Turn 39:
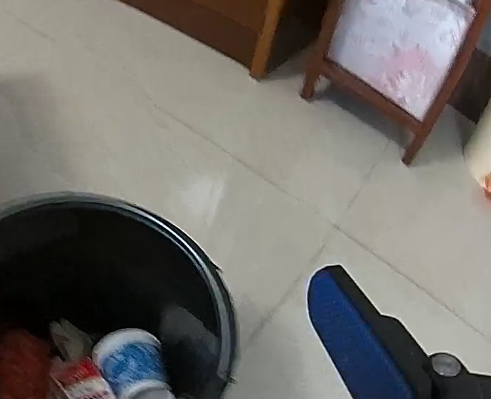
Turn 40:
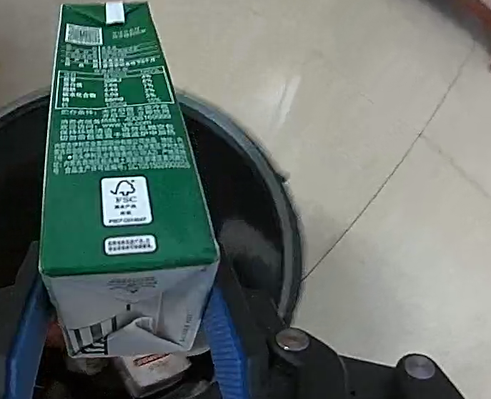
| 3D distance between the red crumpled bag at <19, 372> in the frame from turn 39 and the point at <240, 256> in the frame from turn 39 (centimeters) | 36.6 |
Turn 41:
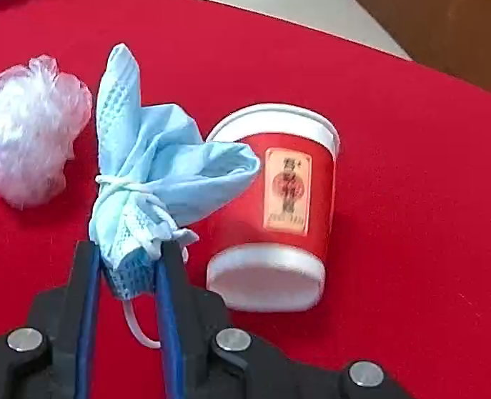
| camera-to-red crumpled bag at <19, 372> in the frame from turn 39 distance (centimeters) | 40.2 |
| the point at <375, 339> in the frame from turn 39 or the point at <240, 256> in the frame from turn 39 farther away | point at <240, 256> in the frame from turn 39 |
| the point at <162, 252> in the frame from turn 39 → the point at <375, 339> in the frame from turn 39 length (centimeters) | 31.1 |
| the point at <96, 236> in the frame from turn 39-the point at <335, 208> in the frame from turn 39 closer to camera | point at <96, 236> in the frame from turn 39 |
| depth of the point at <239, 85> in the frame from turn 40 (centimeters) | 62.4 |
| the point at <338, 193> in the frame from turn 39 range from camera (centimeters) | 81.5 |
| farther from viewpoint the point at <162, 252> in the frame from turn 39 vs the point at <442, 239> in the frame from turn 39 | point at <442, 239> in the frame from turn 39 |
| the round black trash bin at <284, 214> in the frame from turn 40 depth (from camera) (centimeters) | 27.1 |
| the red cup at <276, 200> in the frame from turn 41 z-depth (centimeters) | 18.9 |
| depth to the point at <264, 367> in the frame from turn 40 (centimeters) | 7.8 |
